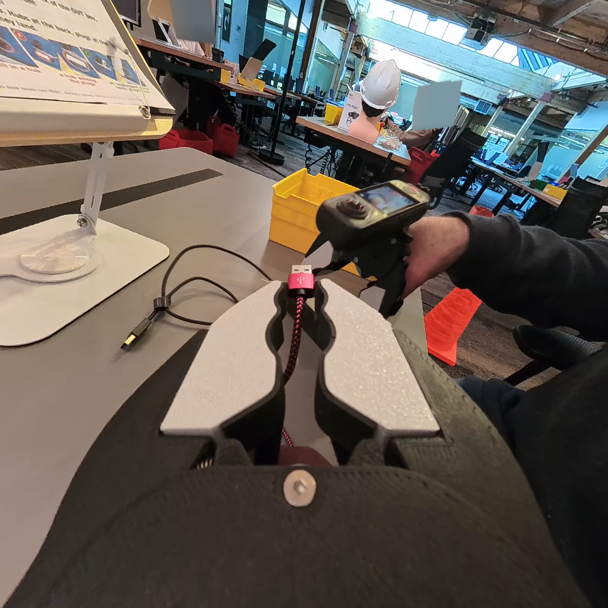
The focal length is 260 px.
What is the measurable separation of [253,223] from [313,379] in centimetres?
38.2

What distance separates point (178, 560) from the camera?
41mm

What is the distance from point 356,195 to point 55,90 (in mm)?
267

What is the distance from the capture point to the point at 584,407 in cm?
23.9

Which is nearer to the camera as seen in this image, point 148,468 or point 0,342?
point 148,468

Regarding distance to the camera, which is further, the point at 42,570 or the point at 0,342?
the point at 0,342

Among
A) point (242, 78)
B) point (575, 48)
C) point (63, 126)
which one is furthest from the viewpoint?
point (575, 48)

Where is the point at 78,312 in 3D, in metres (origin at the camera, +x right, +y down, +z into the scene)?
(-0.237, 0.009, 0.277)

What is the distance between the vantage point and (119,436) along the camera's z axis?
6.1 centimetres

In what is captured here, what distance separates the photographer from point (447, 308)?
143.1cm

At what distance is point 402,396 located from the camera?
0.231 ft

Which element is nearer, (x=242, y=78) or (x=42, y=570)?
(x=42, y=570)

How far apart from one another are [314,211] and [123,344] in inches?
13.46

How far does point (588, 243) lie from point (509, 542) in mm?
406

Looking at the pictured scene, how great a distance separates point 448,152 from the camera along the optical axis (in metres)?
2.09

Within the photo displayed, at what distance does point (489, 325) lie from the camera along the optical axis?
6.499 ft

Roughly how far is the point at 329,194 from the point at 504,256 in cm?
42.8

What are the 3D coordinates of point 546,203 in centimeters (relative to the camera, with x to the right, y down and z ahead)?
(315.2, -130.7, 346.9)

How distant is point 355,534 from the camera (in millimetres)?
43

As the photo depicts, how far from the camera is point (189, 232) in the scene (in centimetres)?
46.3

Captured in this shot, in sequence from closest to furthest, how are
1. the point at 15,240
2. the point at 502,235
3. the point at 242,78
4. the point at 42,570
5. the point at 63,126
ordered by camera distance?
1. the point at 42,570
2. the point at 63,126
3. the point at 502,235
4. the point at 15,240
5. the point at 242,78

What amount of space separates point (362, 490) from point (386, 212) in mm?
203

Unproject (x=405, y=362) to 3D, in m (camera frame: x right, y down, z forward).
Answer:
(0.031, 0.018, 0.080)
